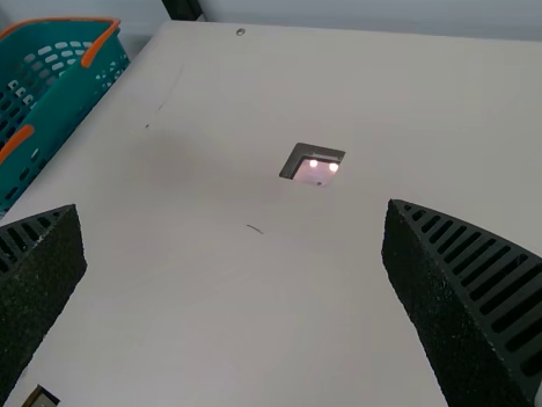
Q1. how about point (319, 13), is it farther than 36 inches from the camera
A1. No

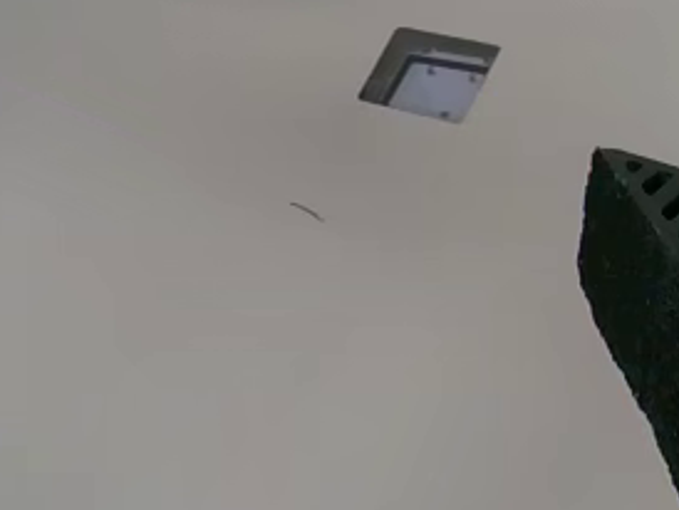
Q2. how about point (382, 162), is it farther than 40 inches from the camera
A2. No

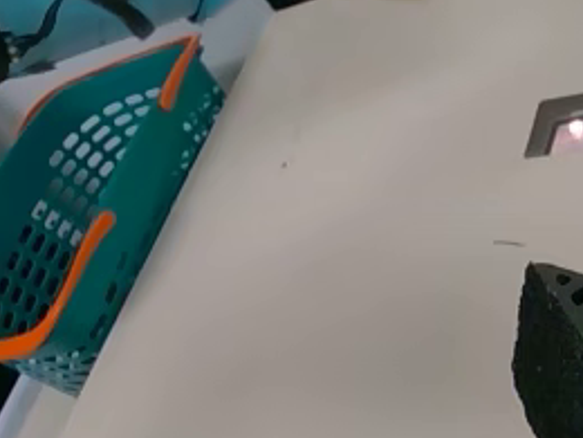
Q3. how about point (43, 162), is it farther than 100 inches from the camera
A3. No

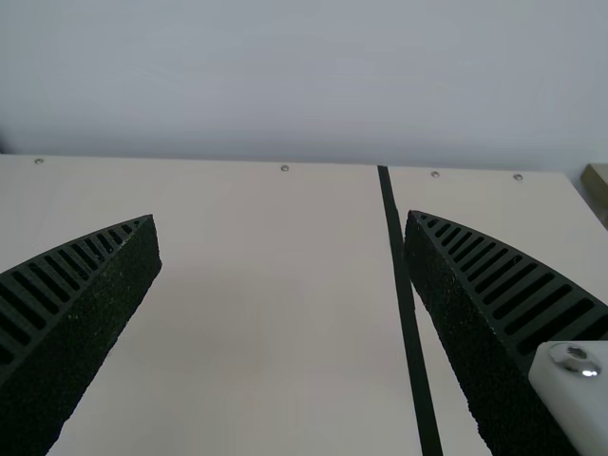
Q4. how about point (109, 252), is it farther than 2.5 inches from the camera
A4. Yes

